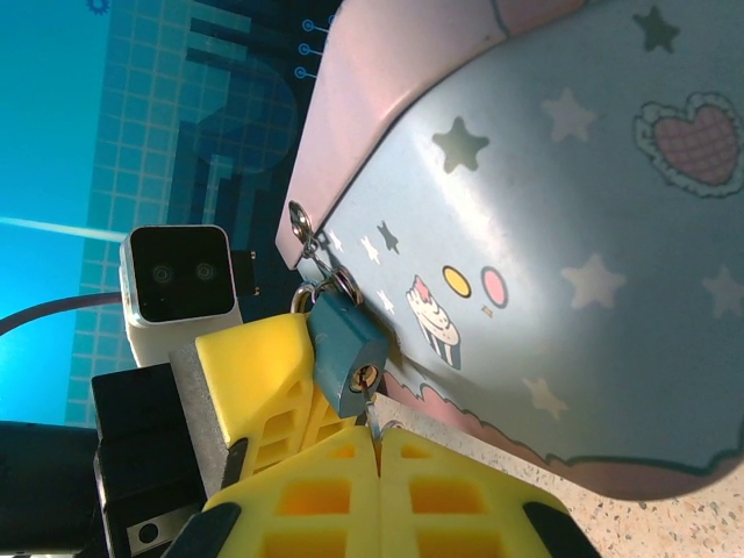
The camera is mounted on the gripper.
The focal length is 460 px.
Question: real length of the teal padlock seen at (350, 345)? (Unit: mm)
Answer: 35 mm

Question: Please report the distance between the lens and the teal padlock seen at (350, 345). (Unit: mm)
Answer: 112 mm

